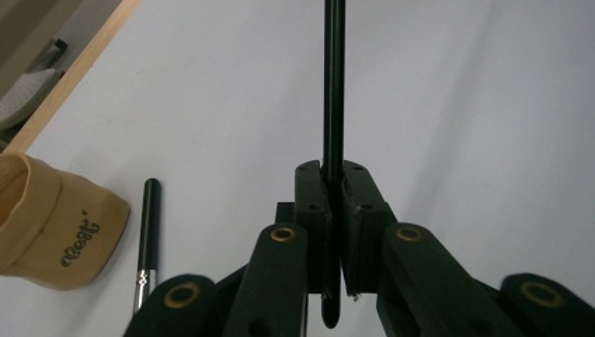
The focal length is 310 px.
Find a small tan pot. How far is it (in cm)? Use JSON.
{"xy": [62, 214], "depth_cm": 20.0}
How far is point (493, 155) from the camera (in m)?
0.170
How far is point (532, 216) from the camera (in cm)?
15.3
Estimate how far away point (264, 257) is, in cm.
6.4
